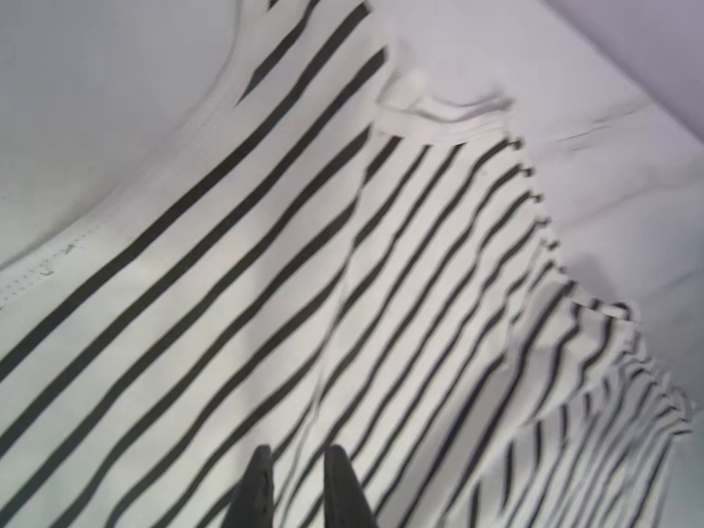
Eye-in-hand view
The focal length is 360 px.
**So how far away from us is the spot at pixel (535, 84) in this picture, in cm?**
25.3 cm.

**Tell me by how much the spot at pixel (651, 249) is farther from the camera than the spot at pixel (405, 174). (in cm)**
13.4 cm.

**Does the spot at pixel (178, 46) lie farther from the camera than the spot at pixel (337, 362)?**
Nope.

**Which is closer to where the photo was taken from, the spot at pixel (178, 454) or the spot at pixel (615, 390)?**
The spot at pixel (178, 454).

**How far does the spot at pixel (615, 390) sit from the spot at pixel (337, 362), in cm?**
26.3 cm.

